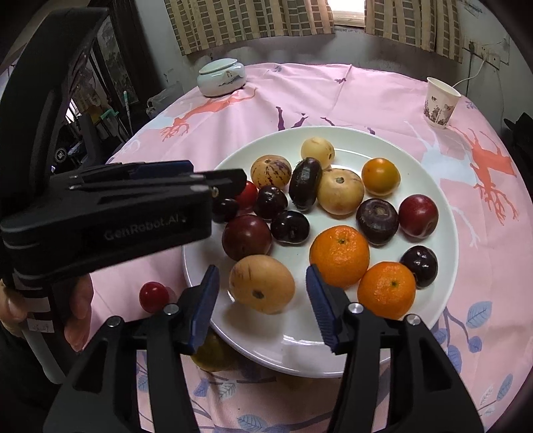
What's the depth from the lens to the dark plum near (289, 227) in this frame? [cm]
~17 cm
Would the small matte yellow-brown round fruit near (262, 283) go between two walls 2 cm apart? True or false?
false
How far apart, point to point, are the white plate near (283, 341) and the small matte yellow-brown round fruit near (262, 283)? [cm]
~5 cm
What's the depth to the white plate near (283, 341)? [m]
~0.13 m
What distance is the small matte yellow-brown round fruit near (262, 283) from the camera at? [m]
~0.12 m
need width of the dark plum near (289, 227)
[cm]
~3 cm
